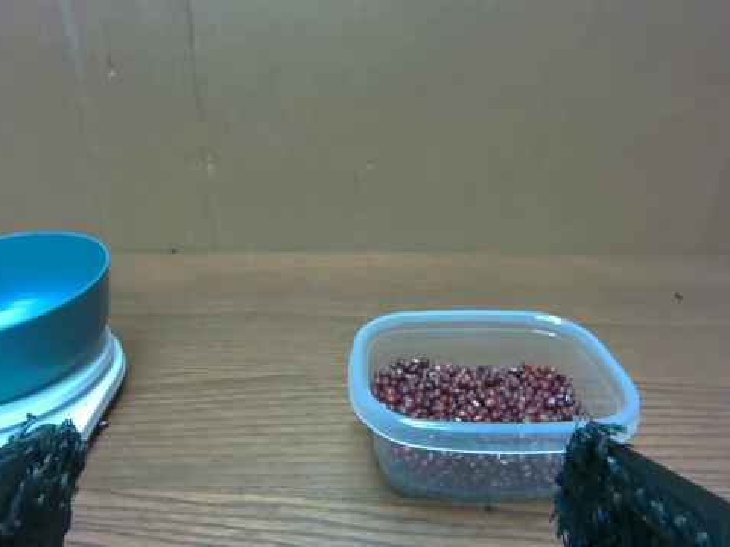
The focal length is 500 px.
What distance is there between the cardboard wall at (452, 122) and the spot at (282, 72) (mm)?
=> 198 mm
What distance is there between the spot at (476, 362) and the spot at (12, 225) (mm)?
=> 614 mm
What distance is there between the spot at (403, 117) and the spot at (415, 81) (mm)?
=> 40 mm
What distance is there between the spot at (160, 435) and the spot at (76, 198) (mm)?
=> 399 mm
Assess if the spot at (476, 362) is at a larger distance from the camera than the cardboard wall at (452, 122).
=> no
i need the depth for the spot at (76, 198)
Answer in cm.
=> 59.7 cm
